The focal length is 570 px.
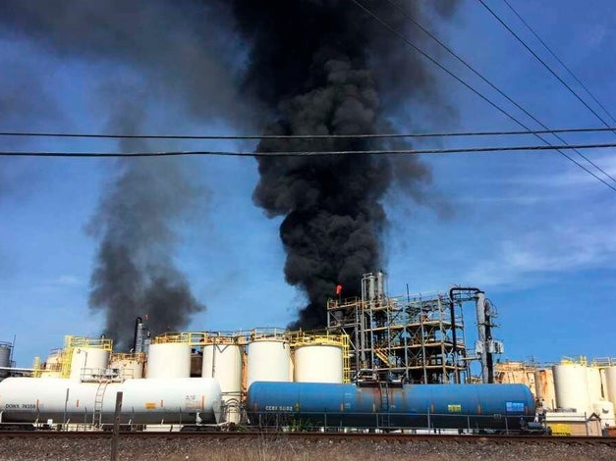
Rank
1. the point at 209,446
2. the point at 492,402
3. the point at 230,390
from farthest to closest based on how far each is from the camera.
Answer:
the point at 230,390 > the point at 492,402 > the point at 209,446

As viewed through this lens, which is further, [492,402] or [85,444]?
[492,402]

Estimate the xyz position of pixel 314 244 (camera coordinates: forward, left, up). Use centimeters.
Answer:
(5457, -65, -138)

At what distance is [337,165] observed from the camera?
188ft

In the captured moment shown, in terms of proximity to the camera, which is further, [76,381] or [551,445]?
[76,381]

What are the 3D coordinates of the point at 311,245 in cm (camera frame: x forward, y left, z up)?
(5465, -37, -147)

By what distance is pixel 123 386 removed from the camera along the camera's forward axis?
30570mm

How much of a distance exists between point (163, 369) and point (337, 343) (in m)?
12.1

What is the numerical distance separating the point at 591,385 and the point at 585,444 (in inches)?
1387

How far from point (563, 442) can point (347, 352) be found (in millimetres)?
24155

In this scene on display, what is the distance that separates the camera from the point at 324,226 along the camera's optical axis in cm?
5473

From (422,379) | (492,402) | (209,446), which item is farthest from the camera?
(422,379)

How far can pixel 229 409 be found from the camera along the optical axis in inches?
1354

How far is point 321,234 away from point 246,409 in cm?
2626

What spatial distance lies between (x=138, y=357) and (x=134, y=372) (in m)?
1.42

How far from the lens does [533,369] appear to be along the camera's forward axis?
59682 millimetres

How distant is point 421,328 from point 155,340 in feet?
71.6

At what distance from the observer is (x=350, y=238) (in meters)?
53.9

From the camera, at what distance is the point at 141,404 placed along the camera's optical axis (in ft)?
98.0

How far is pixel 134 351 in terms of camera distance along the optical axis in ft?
152

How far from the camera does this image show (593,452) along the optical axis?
21.2 m

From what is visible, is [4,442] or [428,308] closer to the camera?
[4,442]

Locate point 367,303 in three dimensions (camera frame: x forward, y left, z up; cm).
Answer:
(5073, -532, -652)
